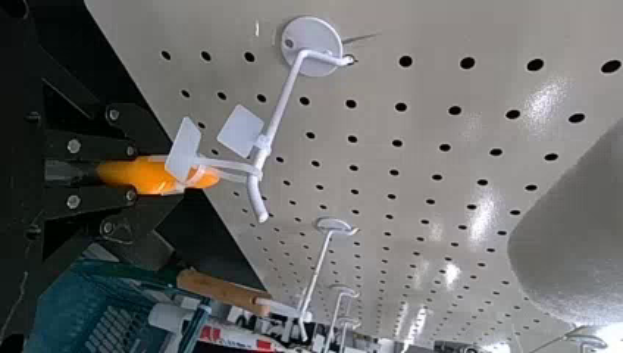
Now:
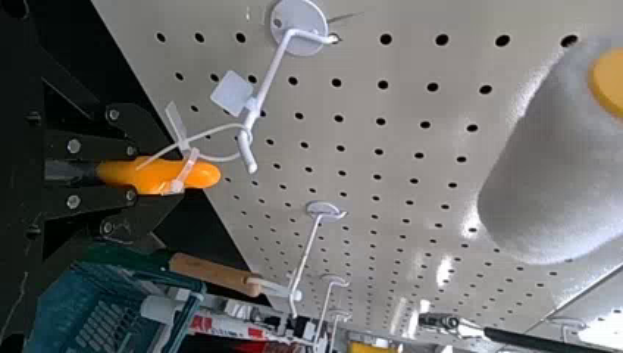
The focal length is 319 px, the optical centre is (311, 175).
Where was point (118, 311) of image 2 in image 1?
[126, 316]
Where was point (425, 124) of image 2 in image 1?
[445, 147]
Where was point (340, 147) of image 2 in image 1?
[353, 167]
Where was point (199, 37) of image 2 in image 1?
[205, 56]
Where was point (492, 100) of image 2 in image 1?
[520, 125]
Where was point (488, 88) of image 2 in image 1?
[516, 113]
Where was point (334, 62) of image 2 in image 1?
[349, 83]
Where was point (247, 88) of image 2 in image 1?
[257, 124]
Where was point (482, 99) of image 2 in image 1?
[509, 123]
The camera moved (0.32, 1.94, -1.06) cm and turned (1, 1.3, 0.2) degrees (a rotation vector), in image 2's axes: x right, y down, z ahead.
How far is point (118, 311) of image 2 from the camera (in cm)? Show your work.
Same point in image 1: (126, 316)
Lens distortion: small
With the camera's turn undone = (126, 316) rotated by (-1, -1.3, -0.2) degrees = (115, 325)
Shift in y = 325 − 311 = 14 px
Pixels from centre = 325 − 175 = 150 px
Depth = (focal length × move down − pixels from centre × move ahead) / shift = (319 × 1.94 − 150 × (-1.06)) / 14 = (618.86 − (-159)) / 14 = 777.86 / 14 = 55.6 cm
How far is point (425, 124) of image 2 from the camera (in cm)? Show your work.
Same point in image 1: (445, 147)
Lens distortion: small
With the camera's turn undone = (445, 147) rotated by (-1, -1.3, -0.2) degrees = (436, 152)
Shift in y = 152 − 124 = 28 px
Pixels from centre = 152 − 175 = -23 px
Depth = (focal length × move down − pixels from centre × move ahead) / shift = (319 × 1.94 − (-23) × (-1.06)) / 28 = (618.86 − 24.38) / 28 = 594.48 / 28 = 21.2 cm
